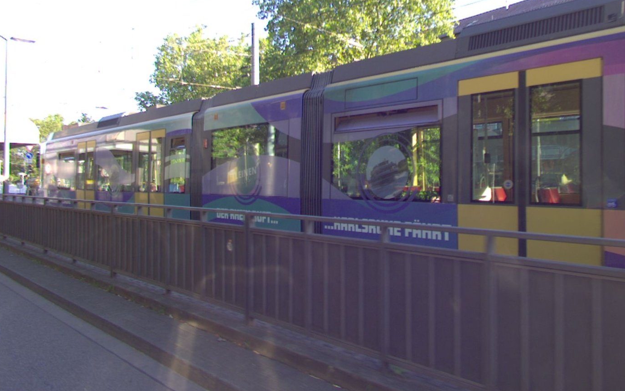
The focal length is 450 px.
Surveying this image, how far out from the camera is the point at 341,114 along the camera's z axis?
21.5ft

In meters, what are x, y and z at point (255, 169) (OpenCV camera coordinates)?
(-0.99, -0.45, 8.03)

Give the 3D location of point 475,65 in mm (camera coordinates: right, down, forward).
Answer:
(1888, -1460, 5076)

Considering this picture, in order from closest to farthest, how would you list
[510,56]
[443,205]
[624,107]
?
[624,107]
[510,56]
[443,205]

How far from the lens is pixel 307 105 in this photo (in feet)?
23.3

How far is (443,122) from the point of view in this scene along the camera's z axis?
543cm

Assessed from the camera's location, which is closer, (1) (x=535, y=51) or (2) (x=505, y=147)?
(1) (x=535, y=51)

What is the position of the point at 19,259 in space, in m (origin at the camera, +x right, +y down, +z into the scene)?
(-4.98, 1.04, 8.05)

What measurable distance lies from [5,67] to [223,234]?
663 centimetres

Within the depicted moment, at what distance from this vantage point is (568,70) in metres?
4.38

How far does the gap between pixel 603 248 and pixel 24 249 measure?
9.03m

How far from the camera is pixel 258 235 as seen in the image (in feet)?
26.4

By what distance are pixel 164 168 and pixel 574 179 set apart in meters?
8.47

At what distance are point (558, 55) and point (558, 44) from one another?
0.43ft

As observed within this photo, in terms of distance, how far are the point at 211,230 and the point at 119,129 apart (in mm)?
5162

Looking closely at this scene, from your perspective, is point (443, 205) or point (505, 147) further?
point (443, 205)

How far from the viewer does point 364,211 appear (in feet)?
20.6

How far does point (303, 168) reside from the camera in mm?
7243

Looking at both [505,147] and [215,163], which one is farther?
[215,163]

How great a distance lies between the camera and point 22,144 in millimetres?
14829

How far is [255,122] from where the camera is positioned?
8.05m

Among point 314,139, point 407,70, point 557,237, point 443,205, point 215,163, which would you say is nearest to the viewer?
point 557,237

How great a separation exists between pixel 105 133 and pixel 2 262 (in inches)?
228
